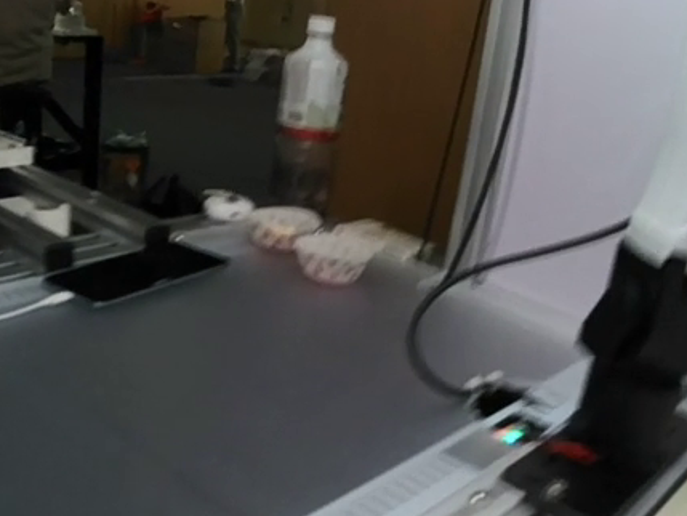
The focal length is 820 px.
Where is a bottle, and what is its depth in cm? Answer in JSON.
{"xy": [313, 71], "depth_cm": 87.8}
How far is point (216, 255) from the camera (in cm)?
78.3
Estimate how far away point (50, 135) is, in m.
3.568
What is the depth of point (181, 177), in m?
3.626
